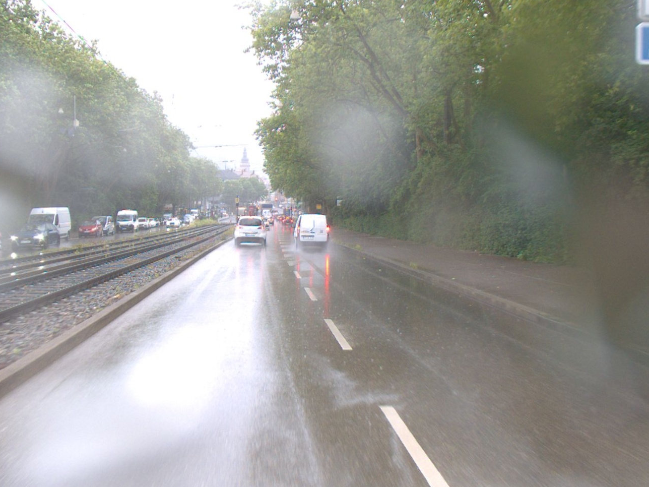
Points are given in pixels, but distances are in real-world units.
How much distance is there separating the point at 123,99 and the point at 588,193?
63.9m

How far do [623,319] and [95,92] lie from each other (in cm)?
7187

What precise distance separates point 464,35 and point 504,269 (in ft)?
25.7

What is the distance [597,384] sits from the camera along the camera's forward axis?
791 cm

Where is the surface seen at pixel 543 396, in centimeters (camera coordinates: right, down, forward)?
(190, 126, 720)

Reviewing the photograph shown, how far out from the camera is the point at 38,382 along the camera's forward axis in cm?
745

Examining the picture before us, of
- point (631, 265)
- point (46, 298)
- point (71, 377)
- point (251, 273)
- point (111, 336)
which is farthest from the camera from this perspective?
point (251, 273)

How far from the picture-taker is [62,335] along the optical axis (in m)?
9.37

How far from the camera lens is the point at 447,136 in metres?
42.6

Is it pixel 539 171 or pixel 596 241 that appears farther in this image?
pixel 539 171

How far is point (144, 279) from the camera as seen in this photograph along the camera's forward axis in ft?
59.6

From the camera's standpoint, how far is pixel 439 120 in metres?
45.8

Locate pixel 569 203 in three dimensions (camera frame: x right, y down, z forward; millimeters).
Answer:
(6898, -1065, 23346)

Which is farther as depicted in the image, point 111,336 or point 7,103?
point 7,103

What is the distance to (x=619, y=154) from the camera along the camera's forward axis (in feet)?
63.8

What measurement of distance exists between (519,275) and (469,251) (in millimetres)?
11793

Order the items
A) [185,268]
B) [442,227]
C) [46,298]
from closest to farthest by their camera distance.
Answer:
[46,298]
[185,268]
[442,227]

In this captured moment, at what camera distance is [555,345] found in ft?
35.3

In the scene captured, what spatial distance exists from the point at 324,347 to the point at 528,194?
64.6 feet

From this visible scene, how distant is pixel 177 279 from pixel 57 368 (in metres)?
11.1

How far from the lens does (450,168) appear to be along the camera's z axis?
35.8 m

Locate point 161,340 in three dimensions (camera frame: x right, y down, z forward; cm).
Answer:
(-202, 115, 1002)

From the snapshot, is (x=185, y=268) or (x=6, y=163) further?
(x=6, y=163)
